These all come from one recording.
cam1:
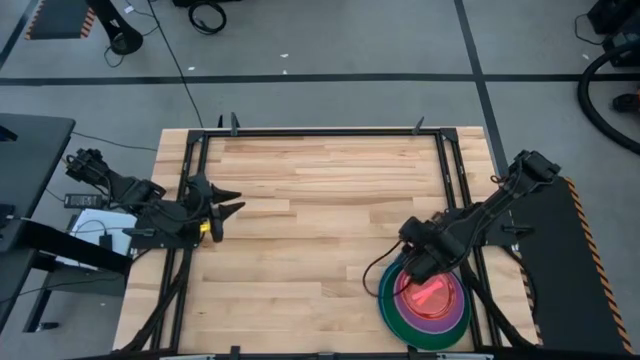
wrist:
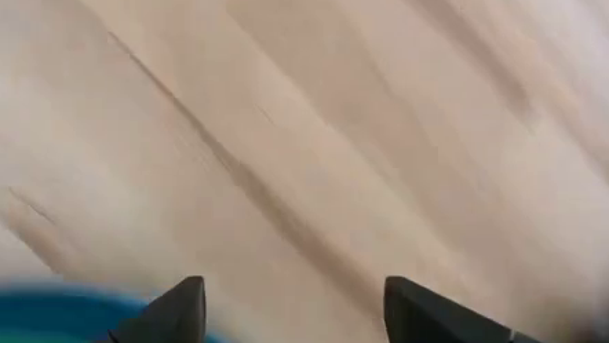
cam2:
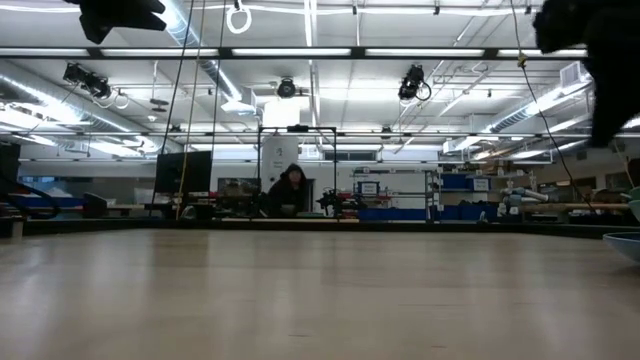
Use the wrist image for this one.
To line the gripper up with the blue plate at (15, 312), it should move 0.114 meters left and 0.049 meters down.
